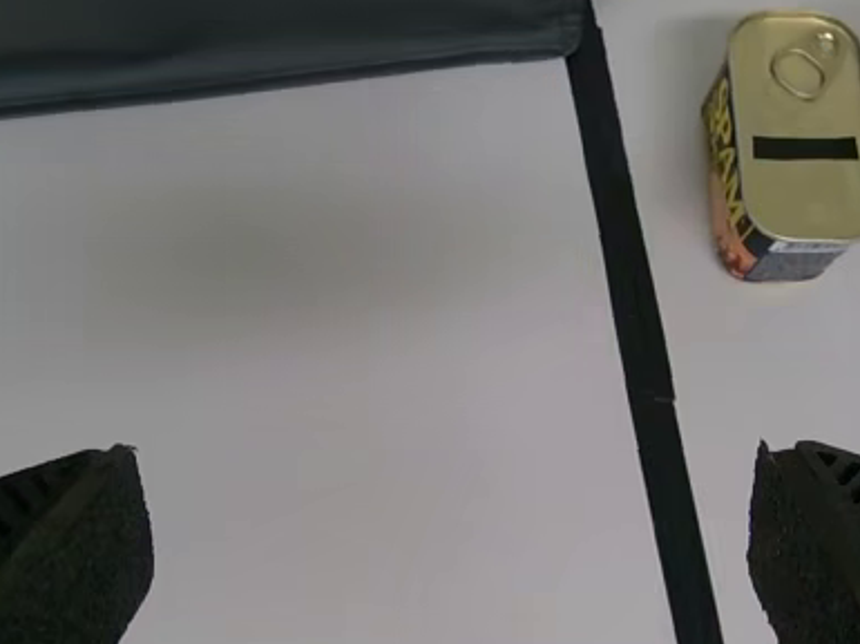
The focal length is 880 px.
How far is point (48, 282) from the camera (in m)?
0.36
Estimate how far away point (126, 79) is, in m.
0.37
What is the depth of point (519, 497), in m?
0.35
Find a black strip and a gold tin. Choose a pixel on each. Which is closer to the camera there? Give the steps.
Black strip: at (608, 168), depth ≈ 38.8 cm
Gold tin: at (796, 184), depth ≈ 33.8 cm
Compare the depths: 33.8 < 38.8
Closer to the camera: gold tin
